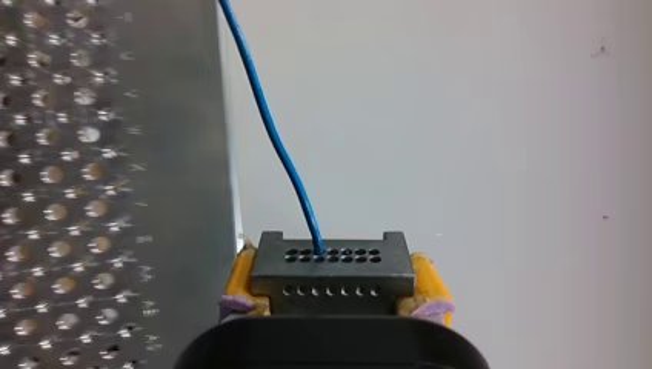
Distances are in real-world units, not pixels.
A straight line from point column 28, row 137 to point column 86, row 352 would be 0.12m long.
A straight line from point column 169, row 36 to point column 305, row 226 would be 0.13m long.
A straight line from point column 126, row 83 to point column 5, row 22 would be 0.07m long.
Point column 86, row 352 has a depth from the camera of 0.26m.
